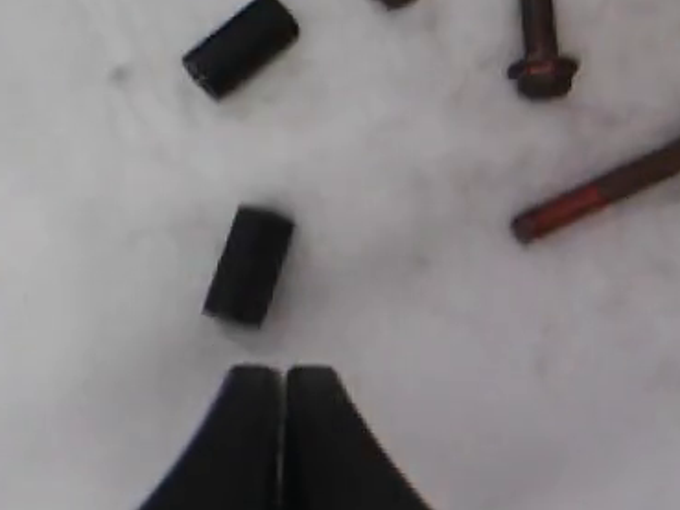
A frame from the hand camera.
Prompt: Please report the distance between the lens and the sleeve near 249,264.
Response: The picture puts the sleeve near 249,264 at a depth of 270mm.

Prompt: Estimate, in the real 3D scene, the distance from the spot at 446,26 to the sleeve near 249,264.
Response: The vector from the spot at 446,26 to the sleeve near 249,264 has a length of 111mm.

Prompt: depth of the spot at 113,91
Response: From where the picture was taken, the spot at 113,91 is about 294mm away.

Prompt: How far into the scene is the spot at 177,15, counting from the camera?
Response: The picture puts the spot at 177,15 at a depth of 303mm.

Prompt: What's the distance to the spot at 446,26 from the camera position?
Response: As far as I can tell, the spot at 446,26 is 311mm from the camera.

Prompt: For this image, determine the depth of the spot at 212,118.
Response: From the lens, the spot at 212,118 is about 294mm away.

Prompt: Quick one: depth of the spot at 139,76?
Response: The distance between the lens and the spot at 139,76 is 296mm.

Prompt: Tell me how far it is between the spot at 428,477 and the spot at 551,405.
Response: A straight line from the spot at 428,477 to the spot at 551,405 would be 43mm long.

